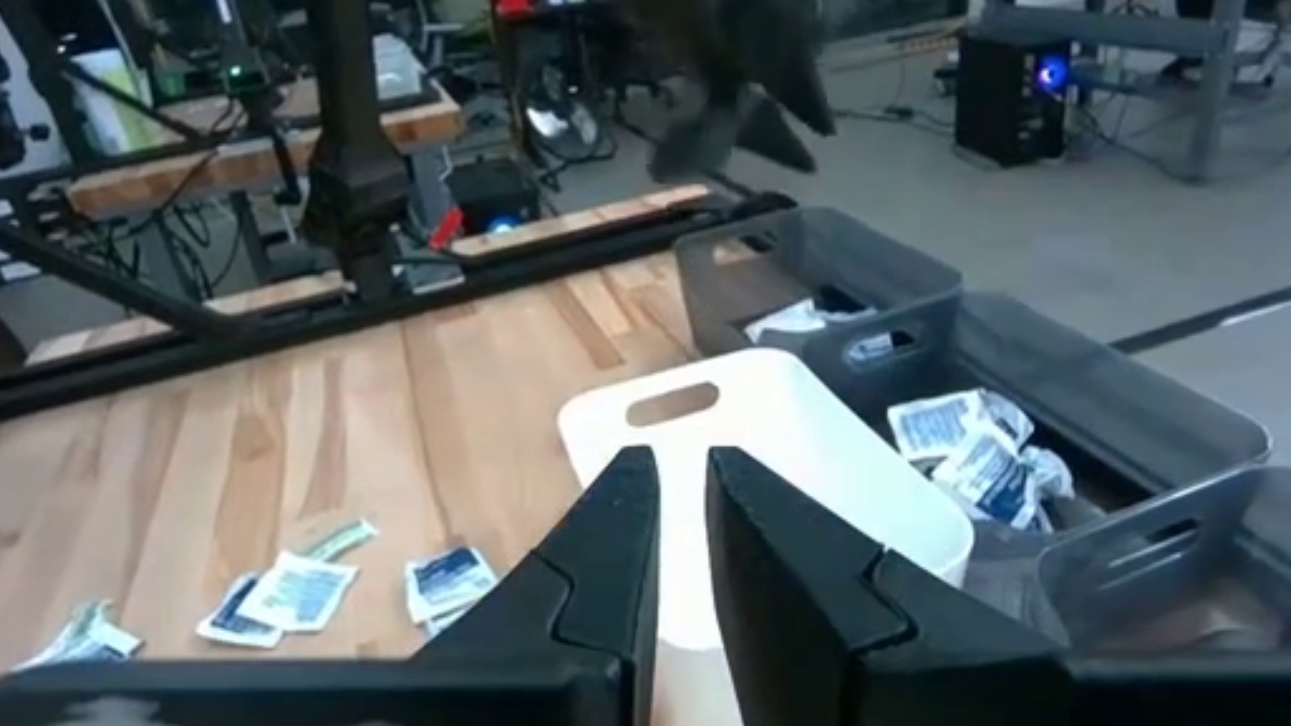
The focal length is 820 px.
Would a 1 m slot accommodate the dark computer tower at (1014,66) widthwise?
Yes.
